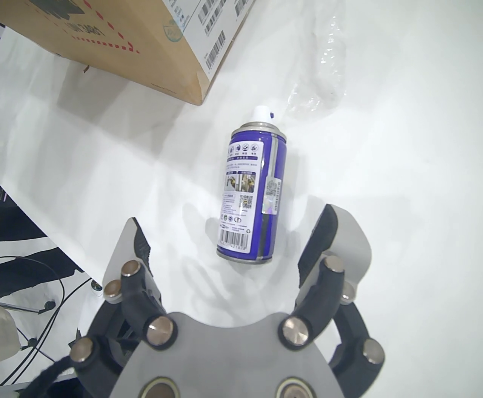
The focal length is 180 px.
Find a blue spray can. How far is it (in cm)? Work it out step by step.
Position in the image: (251, 196)
Edge pixels: (224, 184), (281, 191)
Span in the image = sqrt((281 - 224)**2 + (191 - 184)**2) = 57 px
Physical span ~ 4.4 cm
Distance = focal length * physical span / span in the image = 180 * 4.4 / 57 = 13.9 cm
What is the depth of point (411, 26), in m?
0.131
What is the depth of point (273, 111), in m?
0.165
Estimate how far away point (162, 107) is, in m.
0.198
